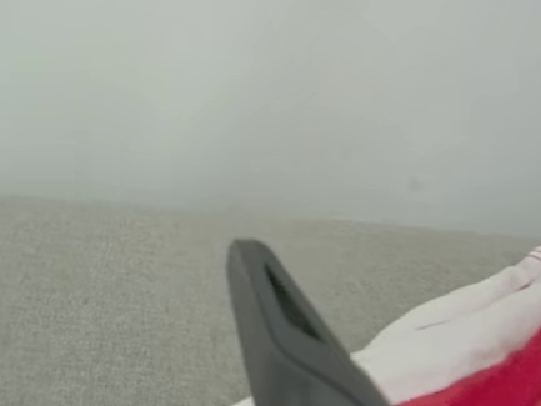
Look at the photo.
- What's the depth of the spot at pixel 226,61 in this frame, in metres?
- 0.585 metres
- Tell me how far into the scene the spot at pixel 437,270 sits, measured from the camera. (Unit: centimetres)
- 35.7 centimetres
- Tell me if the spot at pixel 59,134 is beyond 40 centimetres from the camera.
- yes
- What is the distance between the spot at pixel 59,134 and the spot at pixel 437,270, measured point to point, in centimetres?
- 38.9 centimetres
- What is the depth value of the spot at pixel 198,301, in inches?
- 11.2 inches
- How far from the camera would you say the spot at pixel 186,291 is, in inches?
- 11.4 inches
